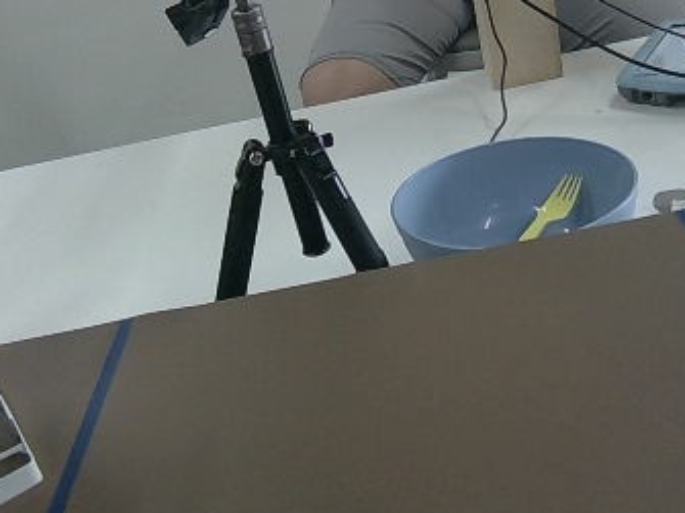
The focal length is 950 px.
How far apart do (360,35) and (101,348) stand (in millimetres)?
848

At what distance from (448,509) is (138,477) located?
179 mm

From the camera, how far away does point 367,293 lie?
64.5 centimetres

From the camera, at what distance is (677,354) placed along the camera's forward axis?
517 millimetres

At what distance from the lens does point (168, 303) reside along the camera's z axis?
36.18 inches

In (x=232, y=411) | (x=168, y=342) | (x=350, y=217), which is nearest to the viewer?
(x=232, y=411)

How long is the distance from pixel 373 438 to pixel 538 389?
94mm

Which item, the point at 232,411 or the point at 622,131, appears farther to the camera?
the point at 622,131

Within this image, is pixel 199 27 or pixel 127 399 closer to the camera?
pixel 127 399

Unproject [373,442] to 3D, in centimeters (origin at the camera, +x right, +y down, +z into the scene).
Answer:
(1.7, 9.9, 51.5)

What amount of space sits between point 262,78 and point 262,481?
29.7cm

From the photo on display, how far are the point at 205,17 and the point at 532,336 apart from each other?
33.7 cm

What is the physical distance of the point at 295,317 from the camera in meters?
0.641

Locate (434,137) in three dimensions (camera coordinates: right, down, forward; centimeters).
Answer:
(11.0, -14.2, 112.6)

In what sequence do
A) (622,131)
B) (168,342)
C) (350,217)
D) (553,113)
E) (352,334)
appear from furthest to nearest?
1. (553,113)
2. (622,131)
3. (350,217)
4. (168,342)
5. (352,334)

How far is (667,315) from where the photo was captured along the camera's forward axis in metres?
0.550

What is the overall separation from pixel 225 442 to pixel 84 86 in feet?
7.032

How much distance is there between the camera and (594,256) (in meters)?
0.622

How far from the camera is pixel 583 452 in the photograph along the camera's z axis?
47.0 cm

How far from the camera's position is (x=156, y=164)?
124.8 centimetres

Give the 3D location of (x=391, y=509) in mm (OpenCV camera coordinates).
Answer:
(24, 123, 468)

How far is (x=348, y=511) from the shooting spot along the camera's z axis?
1.555ft

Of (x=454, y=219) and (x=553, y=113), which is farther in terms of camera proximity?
(x=553, y=113)
